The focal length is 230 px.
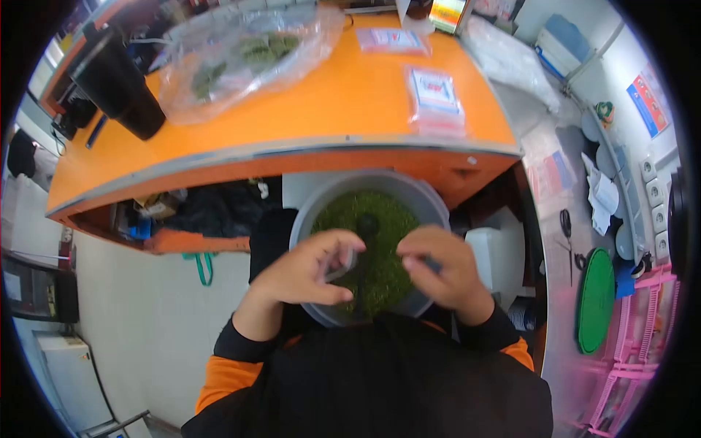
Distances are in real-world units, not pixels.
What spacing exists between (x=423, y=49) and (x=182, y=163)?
458mm

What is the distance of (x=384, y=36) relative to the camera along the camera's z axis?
0.301 metres

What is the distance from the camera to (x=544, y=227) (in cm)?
26.9

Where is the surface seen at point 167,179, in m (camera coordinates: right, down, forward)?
(-0.284, -0.070, 0.276)

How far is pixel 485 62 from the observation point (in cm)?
33.3

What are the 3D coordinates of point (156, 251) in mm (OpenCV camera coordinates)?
(-1098, 170, 970)

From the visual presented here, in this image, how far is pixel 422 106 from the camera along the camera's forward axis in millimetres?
257

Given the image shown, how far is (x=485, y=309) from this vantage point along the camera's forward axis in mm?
213

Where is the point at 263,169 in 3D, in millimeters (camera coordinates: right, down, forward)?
(-113, -76, 299)

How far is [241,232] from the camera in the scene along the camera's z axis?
0.967 metres

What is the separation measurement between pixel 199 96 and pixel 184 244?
3.180 ft

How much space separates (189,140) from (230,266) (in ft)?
3.155

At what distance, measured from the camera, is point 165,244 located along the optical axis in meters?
0.957

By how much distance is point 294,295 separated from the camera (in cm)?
22.5

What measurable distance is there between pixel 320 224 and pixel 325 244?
187mm

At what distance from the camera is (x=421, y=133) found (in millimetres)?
262
